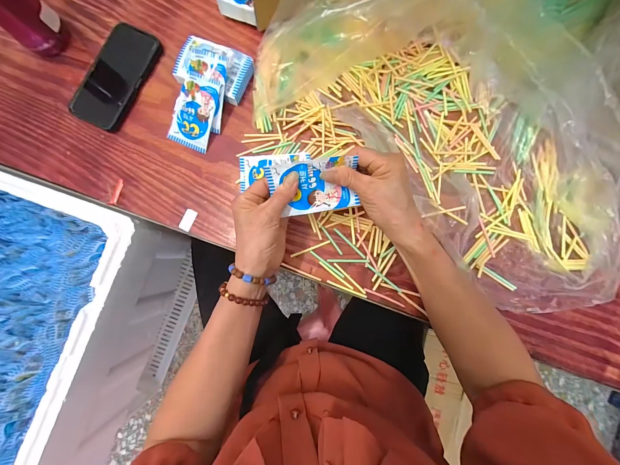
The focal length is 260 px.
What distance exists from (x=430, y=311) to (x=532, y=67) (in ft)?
1.132

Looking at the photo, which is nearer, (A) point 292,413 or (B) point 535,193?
(A) point 292,413

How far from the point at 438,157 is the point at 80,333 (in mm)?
580

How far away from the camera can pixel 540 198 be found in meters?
0.384

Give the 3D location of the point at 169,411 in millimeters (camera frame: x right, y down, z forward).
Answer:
(-151, 193, 283)

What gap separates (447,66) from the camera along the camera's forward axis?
1.306 ft

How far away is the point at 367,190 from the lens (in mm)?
284

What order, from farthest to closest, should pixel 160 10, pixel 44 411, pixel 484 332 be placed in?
pixel 160 10
pixel 44 411
pixel 484 332

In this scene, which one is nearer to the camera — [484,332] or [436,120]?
[484,332]

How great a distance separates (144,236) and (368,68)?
1.432 feet

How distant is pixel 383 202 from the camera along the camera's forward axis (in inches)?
10.98

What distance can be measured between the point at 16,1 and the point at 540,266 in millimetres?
805

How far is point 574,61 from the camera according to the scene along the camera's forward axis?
12.76 inches

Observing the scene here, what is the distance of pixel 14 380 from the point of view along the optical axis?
15.09 inches

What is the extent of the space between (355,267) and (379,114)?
0.237 meters

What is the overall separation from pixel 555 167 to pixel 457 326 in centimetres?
29.5

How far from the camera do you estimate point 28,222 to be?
0.416 m

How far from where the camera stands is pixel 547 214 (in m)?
0.384

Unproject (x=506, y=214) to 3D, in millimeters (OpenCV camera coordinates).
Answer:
(284, -27, 381)

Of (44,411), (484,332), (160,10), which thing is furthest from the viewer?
(160,10)

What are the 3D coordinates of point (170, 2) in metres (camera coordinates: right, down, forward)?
(-0.231, -0.380, 0.434)

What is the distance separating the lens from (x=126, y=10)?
436 mm

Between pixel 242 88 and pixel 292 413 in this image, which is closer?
pixel 292 413
